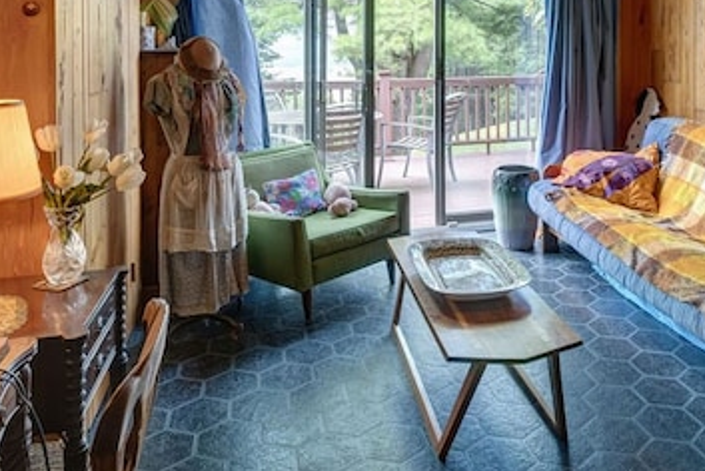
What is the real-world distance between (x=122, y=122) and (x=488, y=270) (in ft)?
5.94

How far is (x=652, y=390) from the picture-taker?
289 cm

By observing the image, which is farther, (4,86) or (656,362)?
(656,362)

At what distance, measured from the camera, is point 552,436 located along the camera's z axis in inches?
102

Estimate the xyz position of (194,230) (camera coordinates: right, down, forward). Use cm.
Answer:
(-71, -3, 362)

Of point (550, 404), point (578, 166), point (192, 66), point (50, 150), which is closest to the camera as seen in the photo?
point (50, 150)

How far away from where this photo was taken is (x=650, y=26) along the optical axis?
491cm

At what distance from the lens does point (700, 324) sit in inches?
106

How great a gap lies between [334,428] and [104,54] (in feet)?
5.80

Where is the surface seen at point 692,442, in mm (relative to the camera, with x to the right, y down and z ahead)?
(1156, 707, 2494)

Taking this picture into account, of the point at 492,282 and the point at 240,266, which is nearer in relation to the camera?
the point at 492,282

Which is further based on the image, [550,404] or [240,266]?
[240,266]

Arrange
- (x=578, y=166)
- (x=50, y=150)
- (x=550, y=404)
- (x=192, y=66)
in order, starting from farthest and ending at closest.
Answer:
(x=578, y=166)
(x=192, y=66)
(x=550, y=404)
(x=50, y=150)

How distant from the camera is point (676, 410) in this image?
8.92ft

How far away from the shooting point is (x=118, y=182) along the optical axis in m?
2.44

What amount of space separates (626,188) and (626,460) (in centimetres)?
219

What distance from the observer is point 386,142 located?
563 centimetres

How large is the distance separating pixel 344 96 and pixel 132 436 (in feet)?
13.1

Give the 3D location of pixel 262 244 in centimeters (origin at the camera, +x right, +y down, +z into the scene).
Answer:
(-43, 4, 386)

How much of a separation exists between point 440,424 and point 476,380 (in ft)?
1.31

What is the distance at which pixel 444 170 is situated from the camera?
5242 mm

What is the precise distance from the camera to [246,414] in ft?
9.62

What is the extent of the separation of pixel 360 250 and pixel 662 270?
5.17 ft
